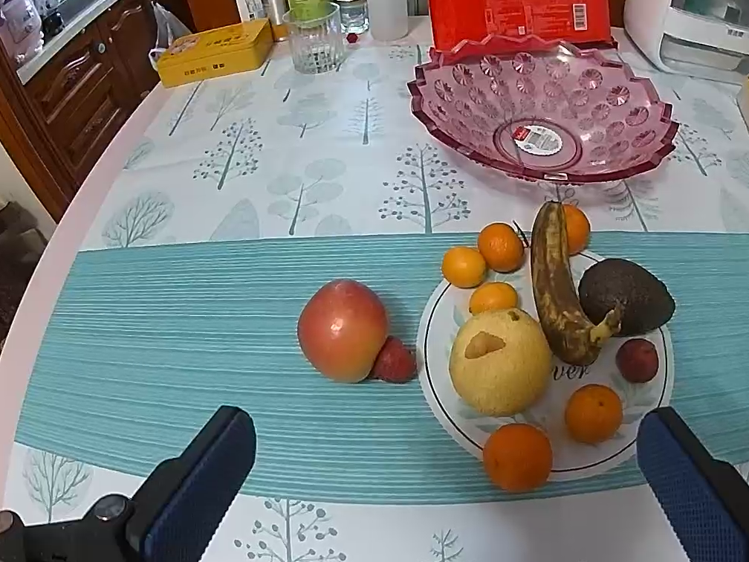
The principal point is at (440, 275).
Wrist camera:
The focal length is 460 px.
The camera defines the axes x right, y down, z forward. What's the position of the red package relative to it in cm?
10.8, -38.6, 53.8
Assuming the axes x right, y down, z forward, what is the location of the browned banana in cm relative to the camera?
8.6, 0.7, 33.2
Please state where the red apple is relative to the camera as three numbers (x, y, z) in cm, using axes x right, y down, z forward.
-6.3, 3.1, 28.7
Give the 3D coordinates of the lychee relative to the camera origin, in cm, with the axis convention x right, y down, z forward.
-3.2, 5.3, 30.8
Tell me the coordinates of the yellow pear in the camera's frame of reference, where the axes are x right, y down, z forward, in cm.
3.7, 4.9, 27.6
